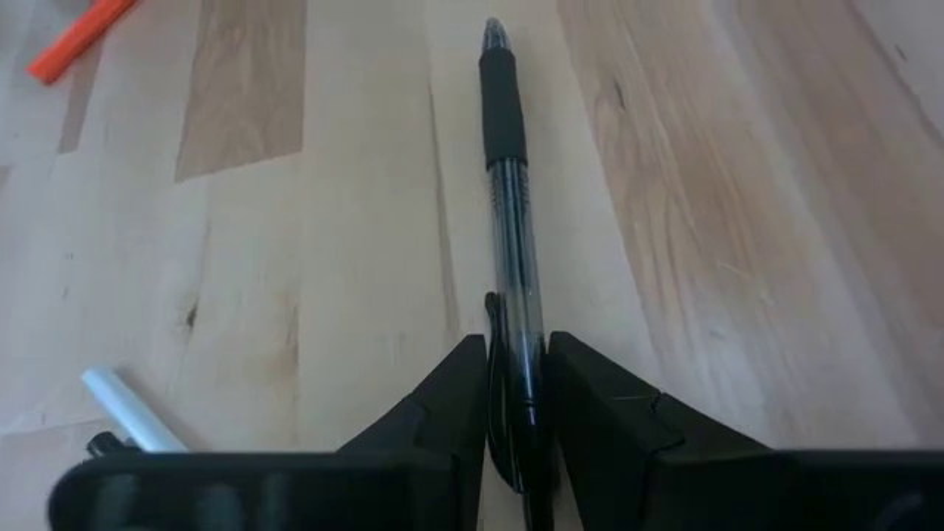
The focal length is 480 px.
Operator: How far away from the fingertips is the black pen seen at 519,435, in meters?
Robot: 0.02 meters
